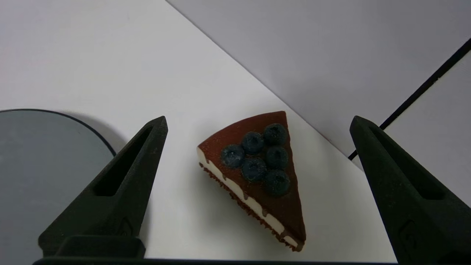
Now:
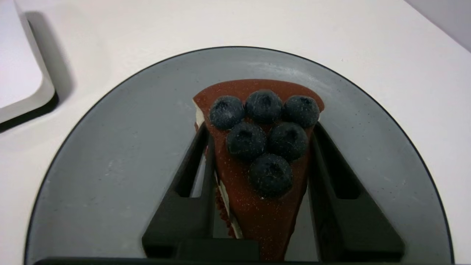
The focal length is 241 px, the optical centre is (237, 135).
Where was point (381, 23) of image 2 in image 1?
[169, 37]
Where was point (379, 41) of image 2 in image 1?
[165, 55]
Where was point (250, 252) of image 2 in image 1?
on the gripper
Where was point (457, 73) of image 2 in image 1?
[225, 73]
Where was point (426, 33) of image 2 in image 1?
[206, 38]
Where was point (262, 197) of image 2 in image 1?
on the gripper
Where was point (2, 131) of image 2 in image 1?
out of view
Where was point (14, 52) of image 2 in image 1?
out of view
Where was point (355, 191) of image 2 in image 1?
on the gripper
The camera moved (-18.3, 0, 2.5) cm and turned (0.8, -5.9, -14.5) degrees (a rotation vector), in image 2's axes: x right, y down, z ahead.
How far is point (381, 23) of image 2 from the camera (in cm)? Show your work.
Match in image 1: (169, 37)
Lens distortion: small
Corrected for the turn = (169, 37) rotated by (-0.8, 5.9, 14.5) degrees = (221, 32)
Parallax in x = 221 − 381 = -160 px
Pixels from centre = 221 − 237 = -16 px
Depth = (focal length × move right − pixels from centre × move ahead) / parallax = (241 × (-18.3) − (-16) × 2.5) / (-160) = (-4410.3 − (-40)) / (-160) = -4370.3 / (-160) = 27.3 cm
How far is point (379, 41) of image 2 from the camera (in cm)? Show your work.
Match in image 1: (165, 55)
Lens distortion: small
Corrected for the turn = (165, 55) rotated by (-0.8, 5.9, 14.5) degrees = (212, 48)
Parallax in x = 212 − 379 = -167 px
Pixels from centre = 212 − 237 = -25 px
Depth = (focal length × move right − pixels from centre × move ahead) / parallax = (241 × (-18.3) − (-25) × 2.5) / (-167) = (-4410.3 − (-62.5)) / (-167) = -4347.8 / (-167) = 26.0 cm
